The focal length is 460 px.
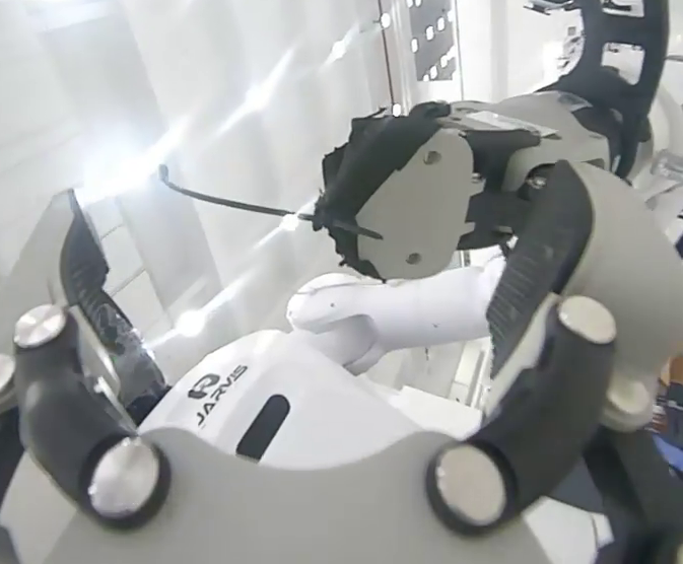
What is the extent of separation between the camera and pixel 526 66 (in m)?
5.870

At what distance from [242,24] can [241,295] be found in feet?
9.384

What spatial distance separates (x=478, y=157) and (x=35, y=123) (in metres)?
3.058

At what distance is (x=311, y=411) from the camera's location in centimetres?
47.8

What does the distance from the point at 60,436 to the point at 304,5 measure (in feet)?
19.425

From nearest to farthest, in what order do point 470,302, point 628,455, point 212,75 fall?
point 628,455
point 470,302
point 212,75

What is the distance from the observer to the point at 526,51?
18.873 feet

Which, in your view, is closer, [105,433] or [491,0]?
[105,433]

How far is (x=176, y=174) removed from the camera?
145.58 inches

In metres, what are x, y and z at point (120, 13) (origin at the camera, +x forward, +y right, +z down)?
(2.845, -1.656, -1.976)

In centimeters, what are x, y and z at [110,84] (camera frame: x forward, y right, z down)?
(308.9, -179.9, -150.8)

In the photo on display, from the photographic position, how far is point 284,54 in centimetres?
478.3

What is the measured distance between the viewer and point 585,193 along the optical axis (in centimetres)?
9.9

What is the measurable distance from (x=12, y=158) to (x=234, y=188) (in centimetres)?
226.0

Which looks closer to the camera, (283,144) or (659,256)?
(659,256)

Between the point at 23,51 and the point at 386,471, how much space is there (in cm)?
319.9

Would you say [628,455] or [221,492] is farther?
[628,455]

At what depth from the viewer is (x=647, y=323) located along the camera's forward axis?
0.091 m

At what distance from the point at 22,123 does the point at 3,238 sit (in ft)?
2.279

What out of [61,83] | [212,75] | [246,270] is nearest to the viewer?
[61,83]

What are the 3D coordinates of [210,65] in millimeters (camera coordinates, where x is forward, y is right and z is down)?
(3792, -1229, -2018)

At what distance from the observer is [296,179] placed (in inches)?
218.88

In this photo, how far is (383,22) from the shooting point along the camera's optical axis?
20.436 ft
